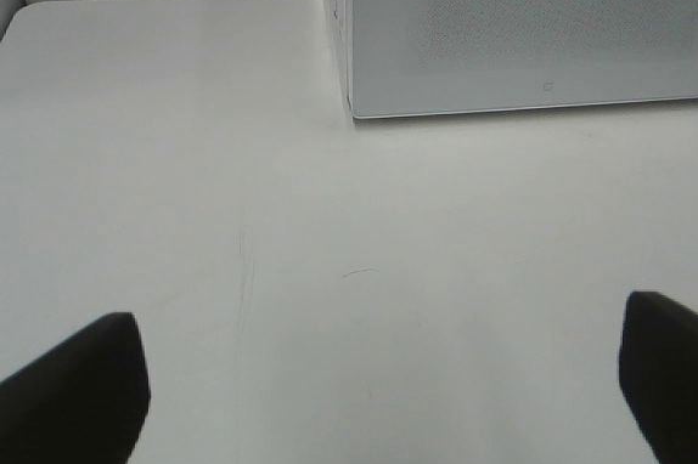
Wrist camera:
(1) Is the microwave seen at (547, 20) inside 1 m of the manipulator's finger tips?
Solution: yes
